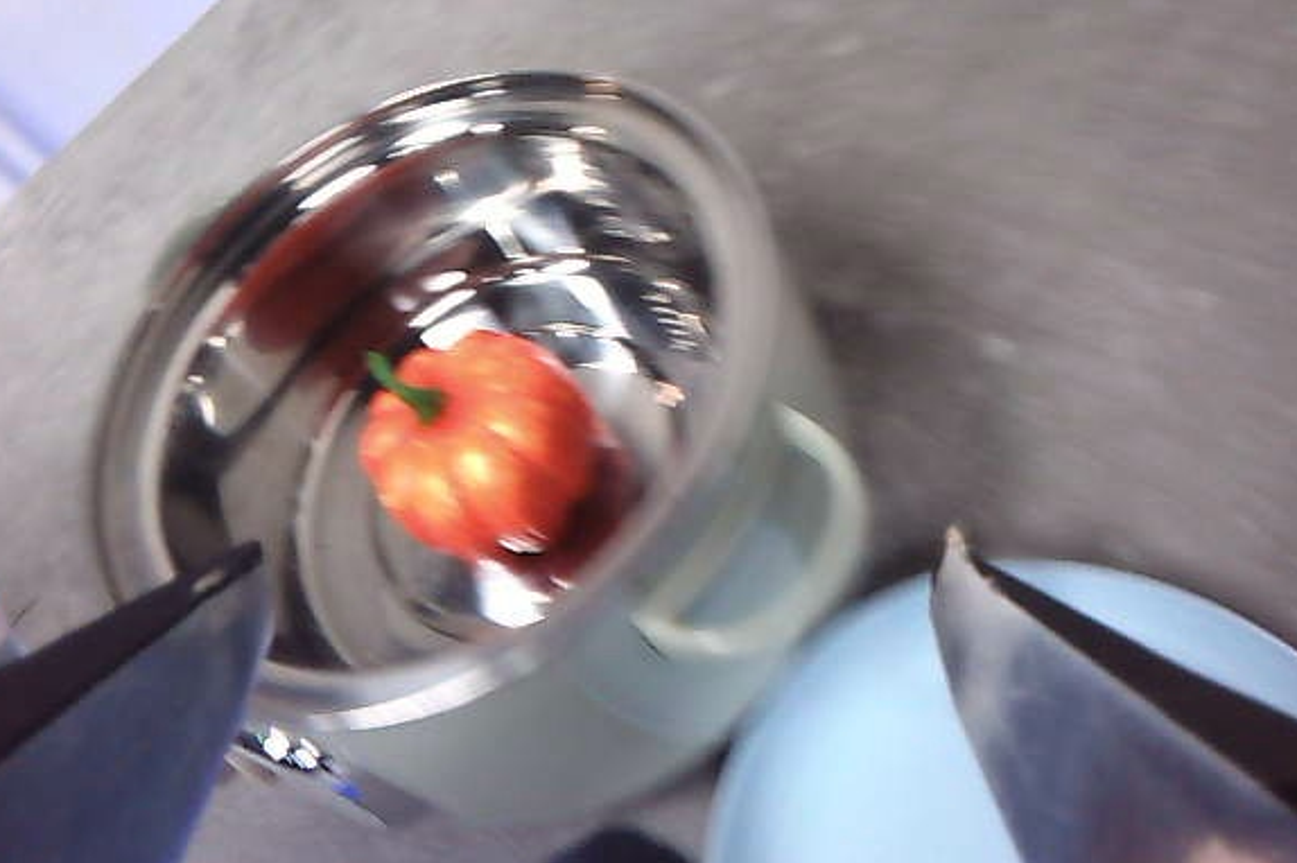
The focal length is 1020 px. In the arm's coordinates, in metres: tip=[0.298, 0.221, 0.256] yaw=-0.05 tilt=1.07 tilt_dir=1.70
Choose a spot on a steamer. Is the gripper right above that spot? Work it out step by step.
Steamer: pixel (767, 581)
Where the gripper would land: below the image
Gap right in the image: about 0.003 m
Gap up in the image: about 0.066 m
Image right, in the arm's axes = (cos(yaw), sin(yaw)) = (cos(-0.05), sin(-0.05)) = (0.999, -0.050)
Image up, in the arm's axes = (-sin(yaw), cos(yaw)) = (0.050, 0.999)
Move = gap right * image right + gap up * image up = 0.003 * (0.999, -0.050) + 0.066 * (0.050, 0.999) = (0.006, 0.066) m
Goal = tip + move = (0.298, 0.221) + (0.006, 0.066) = (0.304, 0.287) m
Length of the move = sqrt(0.006^2 + 0.066^2) = 0.066 m
Lined up (within 0.02 m)? 0.066 >= 0.02, so no
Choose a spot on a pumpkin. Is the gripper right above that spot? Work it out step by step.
Pumpkin: pixel (477, 439)
Where the gripper would land: below the image
Gap right in the image: about -0.086 m
Gap up in the image: about 0.126 m
Image right, in the arm's axes = (cos(yaw), sin(yaw)) = (cos(-0.05), sin(-0.05)) = (0.999, -0.050)
Image up, in the arm's axes = (-sin(yaw), cos(yaw)) = (0.050, 0.999)
Move = gap right * image right + gap up * image up = -0.086 * (0.999, -0.050) + 0.126 * (0.050, 0.999) = (-0.080, 0.130) m
Goal = tip + move = (0.298, 0.221) + (-0.080, 0.130) = (0.218, 0.351) m
Length of the move = sqrt((-0.080)^2 + 0.130^2) = 0.153 m
Lined up (within 0.02 m)? 0.153 >= 0.02, so no
